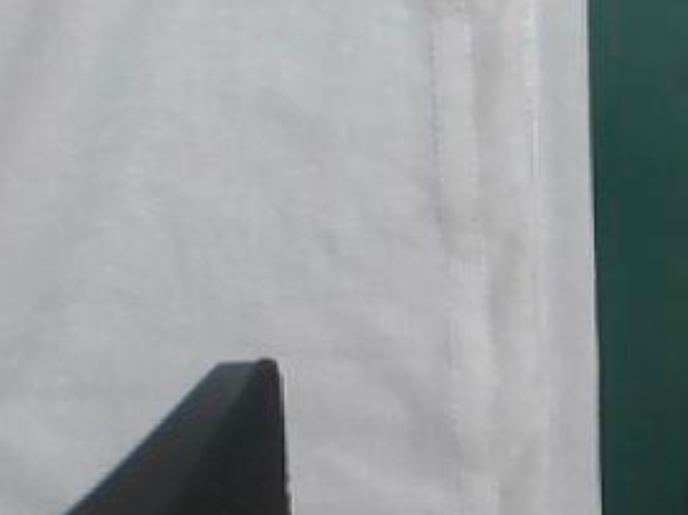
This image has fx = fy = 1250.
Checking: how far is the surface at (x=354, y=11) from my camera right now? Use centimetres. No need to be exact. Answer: Roughly 25 centimetres from the viewpoint.
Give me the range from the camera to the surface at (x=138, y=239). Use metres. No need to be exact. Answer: 0.26 metres or so.
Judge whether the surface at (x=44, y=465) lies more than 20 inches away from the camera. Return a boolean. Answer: False
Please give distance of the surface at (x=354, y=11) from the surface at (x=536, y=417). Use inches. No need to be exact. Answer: Roughly 4 inches in a straight line.
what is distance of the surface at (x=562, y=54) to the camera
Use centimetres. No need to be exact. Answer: Its depth is about 24 centimetres.
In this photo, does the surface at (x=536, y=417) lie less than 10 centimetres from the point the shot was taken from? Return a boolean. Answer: False
